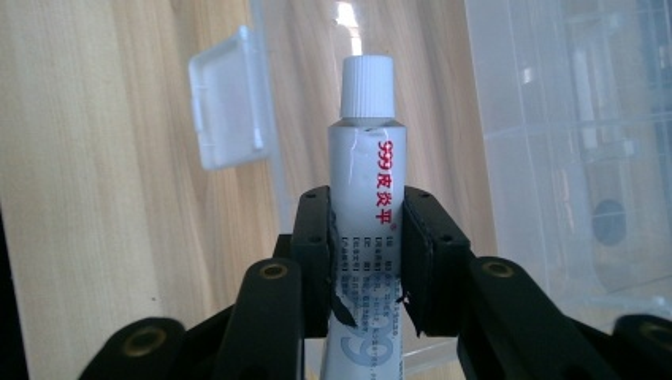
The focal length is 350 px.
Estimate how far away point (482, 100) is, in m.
0.32
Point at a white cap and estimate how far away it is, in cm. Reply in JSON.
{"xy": [366, 94], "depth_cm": 9.1}
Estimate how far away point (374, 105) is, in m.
0.09
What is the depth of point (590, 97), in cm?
34.7
